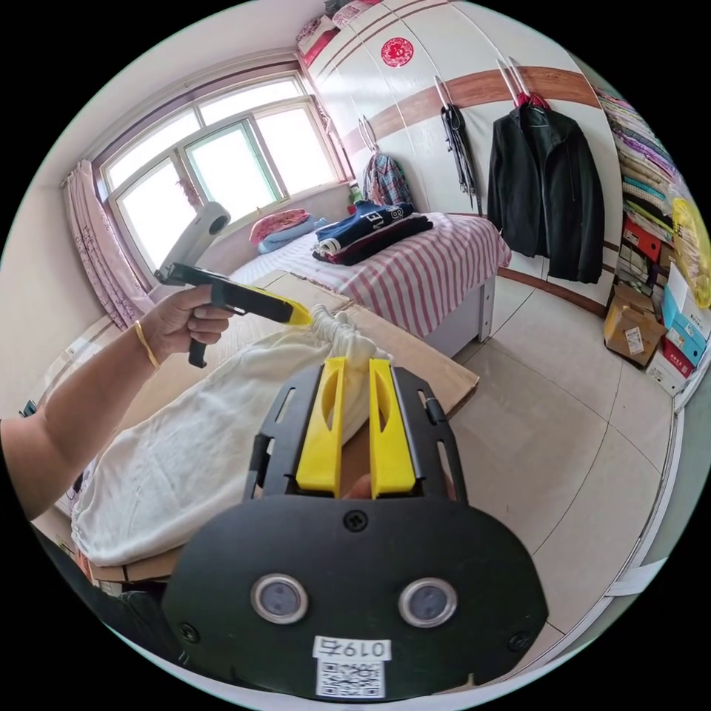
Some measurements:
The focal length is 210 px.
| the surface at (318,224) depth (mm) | 2416 |
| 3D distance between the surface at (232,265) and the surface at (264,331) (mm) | 2864 |
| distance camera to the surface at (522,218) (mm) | 1065 |
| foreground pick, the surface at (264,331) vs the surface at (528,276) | surface at (264,331) |
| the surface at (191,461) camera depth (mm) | 280 |
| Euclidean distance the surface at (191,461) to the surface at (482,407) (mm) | 1274 |
